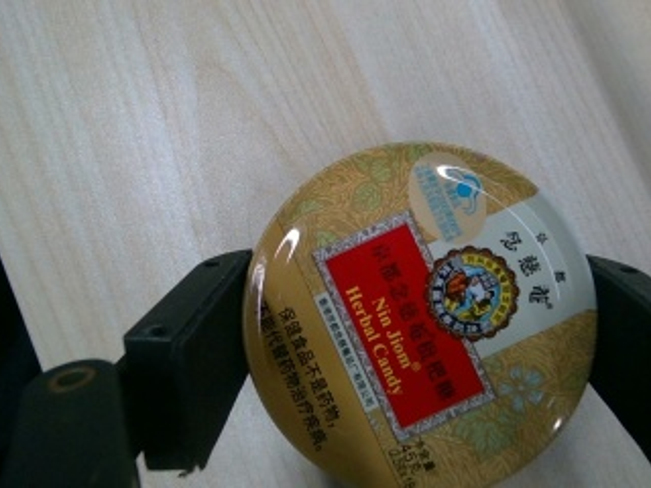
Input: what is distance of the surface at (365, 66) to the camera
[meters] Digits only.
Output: 0.115
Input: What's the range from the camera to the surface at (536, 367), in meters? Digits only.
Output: 0.070
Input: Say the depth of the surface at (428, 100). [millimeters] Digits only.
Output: 112
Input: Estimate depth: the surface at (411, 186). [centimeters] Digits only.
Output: 7.4
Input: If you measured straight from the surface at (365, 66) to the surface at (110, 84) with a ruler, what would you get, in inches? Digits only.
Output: 2.7
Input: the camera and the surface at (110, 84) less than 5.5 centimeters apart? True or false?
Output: false
